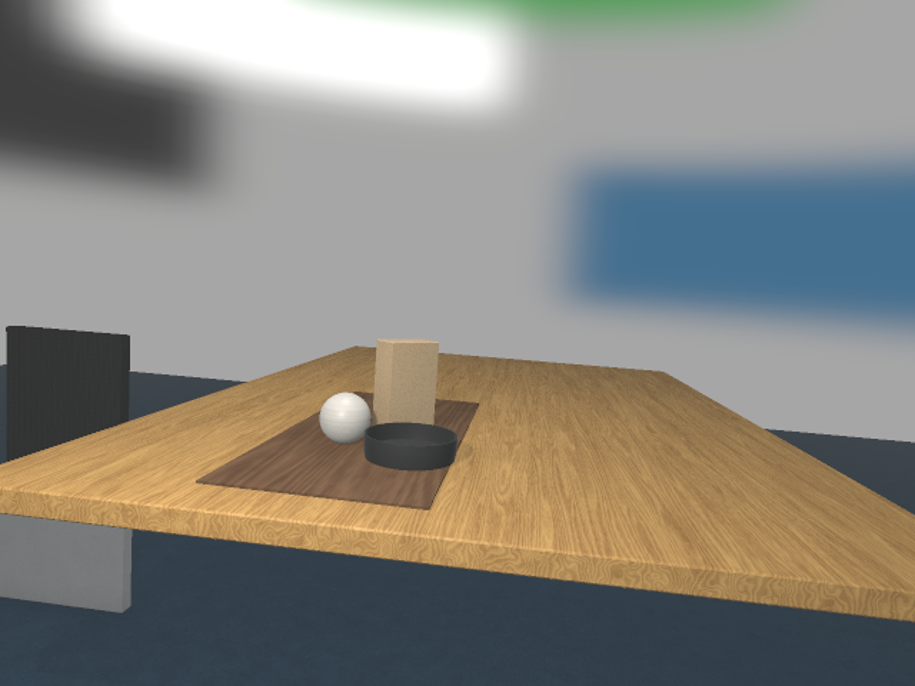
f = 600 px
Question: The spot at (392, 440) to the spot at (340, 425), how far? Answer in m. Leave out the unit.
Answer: 0.074

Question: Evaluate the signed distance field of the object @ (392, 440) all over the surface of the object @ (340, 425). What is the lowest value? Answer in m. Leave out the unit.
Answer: 0.010

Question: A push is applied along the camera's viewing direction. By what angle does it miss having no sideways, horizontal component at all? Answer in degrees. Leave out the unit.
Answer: 85

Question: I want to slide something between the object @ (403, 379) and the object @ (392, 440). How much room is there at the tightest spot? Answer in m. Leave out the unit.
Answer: 0.006

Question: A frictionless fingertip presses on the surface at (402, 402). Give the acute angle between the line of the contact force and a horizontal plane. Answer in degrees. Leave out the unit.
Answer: 0

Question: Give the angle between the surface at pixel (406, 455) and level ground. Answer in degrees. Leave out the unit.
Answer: 88

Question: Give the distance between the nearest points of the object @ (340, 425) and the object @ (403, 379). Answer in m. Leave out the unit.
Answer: 0.016

